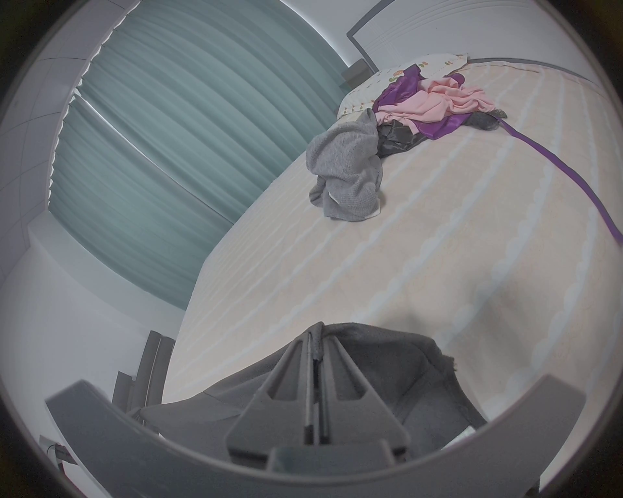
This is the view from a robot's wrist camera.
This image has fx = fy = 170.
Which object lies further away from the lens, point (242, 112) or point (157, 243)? Point (157, 243).
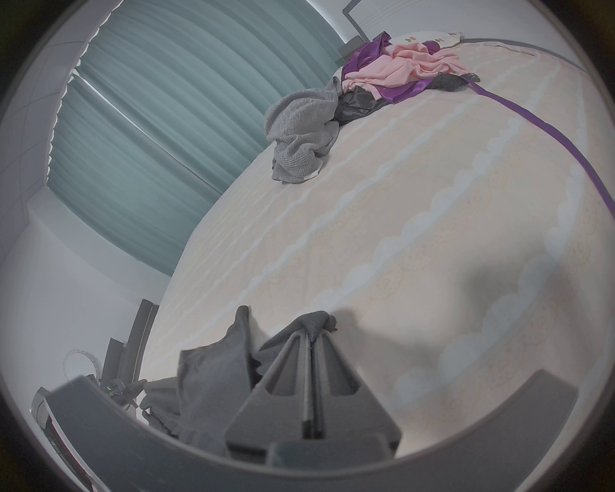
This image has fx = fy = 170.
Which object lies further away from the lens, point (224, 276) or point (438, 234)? Point (224, 276).
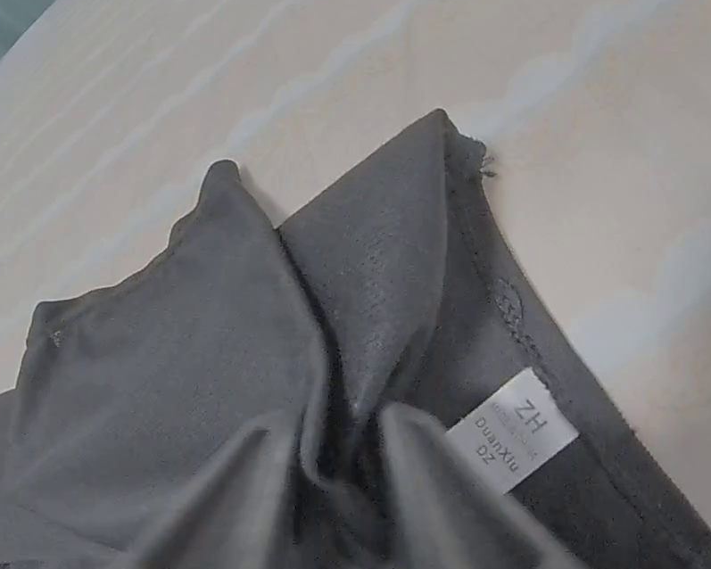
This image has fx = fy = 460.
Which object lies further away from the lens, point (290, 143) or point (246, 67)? Point (246, 67).
